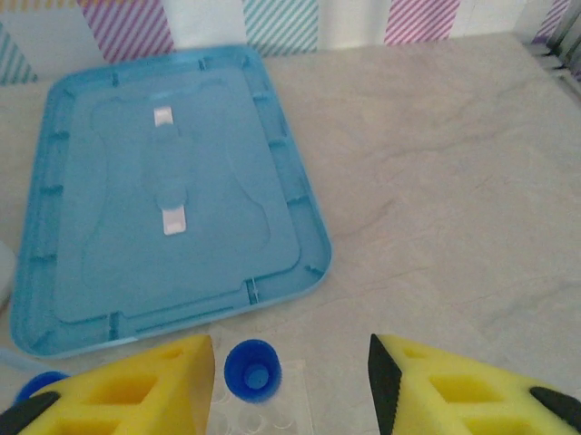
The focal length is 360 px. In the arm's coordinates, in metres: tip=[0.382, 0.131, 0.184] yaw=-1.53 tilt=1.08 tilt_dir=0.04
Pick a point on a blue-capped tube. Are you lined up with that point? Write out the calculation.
Blue-capped tube: at (252, 370)
Spot straight below the gripper: (292, 360)
Offset right in the image: about -0.012 m
Offset up in the image: about -0.001 m
Image right, in the arm's axes = (cos(yaw), sin(yaw)) = (cos(-1.53), sin(-1.53)) = (0.041, -0.999)
Image up, in the arm's axes = (-sin(yaw), cos(yaw)) = (0.999, 0.041)
Move = offset right * image right + offset up * image up = -0.012 * (0.041, -0.999) + (-0.001) * (0.999, 0.041) = (-0.001, 0.012) m
Goal = tip + move = (0.382, 0.131) + (-0.001, 0.012) = (0.381, 0.143) m
Length of the move = sqrt((-0.001)^2 + 0.012^2) = 0.012 m
Lined up (within 0.02 m)? 0.012 < 0.02, so yes
